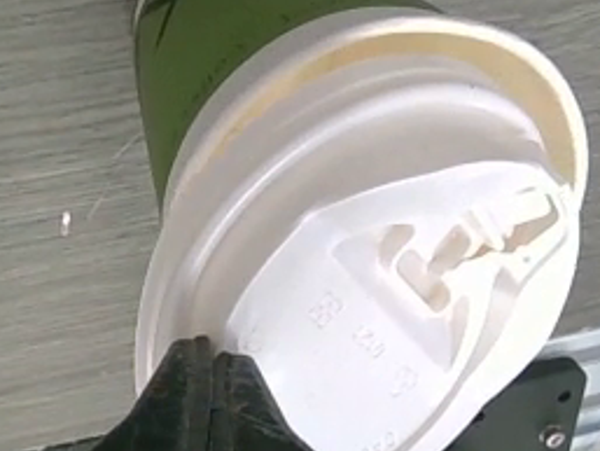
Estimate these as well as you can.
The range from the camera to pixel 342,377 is 15.9 cm.
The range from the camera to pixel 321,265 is 14.6 cm.
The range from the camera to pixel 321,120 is 14.6 cm.
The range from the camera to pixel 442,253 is 15.5 cm.
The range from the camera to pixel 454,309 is 16.1 cm.
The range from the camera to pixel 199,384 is 12.3 cm.
